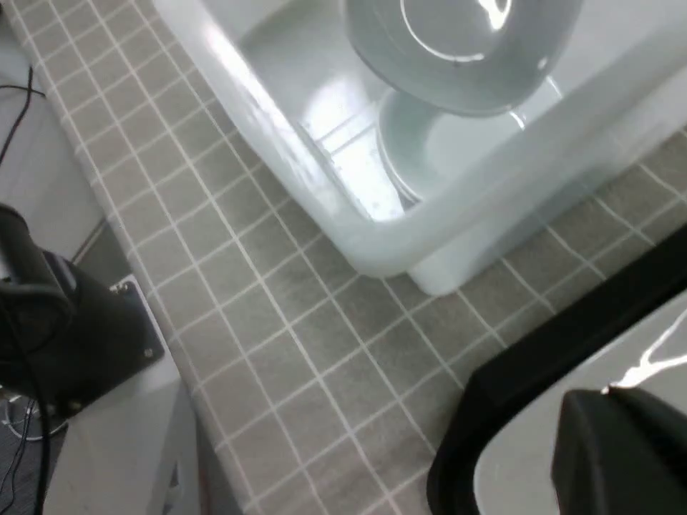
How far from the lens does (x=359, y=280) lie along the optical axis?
48.3 centimetres

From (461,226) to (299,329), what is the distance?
0.618 ft

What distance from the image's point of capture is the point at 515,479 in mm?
383

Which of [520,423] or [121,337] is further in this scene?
[121,337]

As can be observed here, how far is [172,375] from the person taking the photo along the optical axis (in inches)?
20.09

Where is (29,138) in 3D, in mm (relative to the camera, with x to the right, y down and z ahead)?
(-406, -154, 864)

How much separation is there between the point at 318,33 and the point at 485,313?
308 mm

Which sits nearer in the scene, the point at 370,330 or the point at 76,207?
the point at 370,330

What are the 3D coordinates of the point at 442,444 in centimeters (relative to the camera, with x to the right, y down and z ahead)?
(6.1, 11.6, 39.8)

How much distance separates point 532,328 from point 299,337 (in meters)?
0.166

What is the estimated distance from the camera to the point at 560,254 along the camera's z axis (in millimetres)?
446

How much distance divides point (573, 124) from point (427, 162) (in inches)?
5.99

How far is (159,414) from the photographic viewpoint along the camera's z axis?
0.502 m

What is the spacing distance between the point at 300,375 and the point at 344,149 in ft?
0.610

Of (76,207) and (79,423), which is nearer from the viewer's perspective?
(79,423)

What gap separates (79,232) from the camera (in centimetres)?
76.5

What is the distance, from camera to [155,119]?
62.1cm

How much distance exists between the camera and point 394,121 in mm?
484

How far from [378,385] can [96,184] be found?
0.338m

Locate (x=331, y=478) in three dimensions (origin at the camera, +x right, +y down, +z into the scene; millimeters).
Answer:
(-8, 145, 424)

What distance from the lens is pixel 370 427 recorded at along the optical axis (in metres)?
0.431

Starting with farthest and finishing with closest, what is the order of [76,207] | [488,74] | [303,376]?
[76,207], [303,376], [488,74]

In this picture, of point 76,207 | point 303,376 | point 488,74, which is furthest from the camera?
point 76,207
